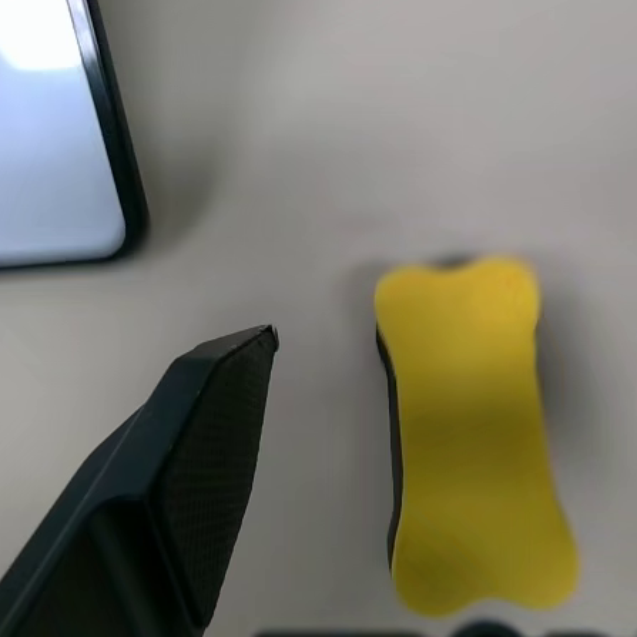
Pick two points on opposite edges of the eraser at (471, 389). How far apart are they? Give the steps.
Real size ≈ 7.3 cm
Endpoints: (463, 266), (486, 599)
Size in the image = √((486 - 463)² + (599 - 266)²) = 334 px
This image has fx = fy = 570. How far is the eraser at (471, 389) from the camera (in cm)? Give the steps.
Depth = focal length × real size / size in the image = 570 × 7.3 / 334 = 12.5 cm
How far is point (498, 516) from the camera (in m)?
0.12
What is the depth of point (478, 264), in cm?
13.4
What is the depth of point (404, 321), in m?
0.13
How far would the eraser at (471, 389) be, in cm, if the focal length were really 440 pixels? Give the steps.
Depth = focal length × real size / size in the image = 440 × 7.3 / 334 = 9.6 cm
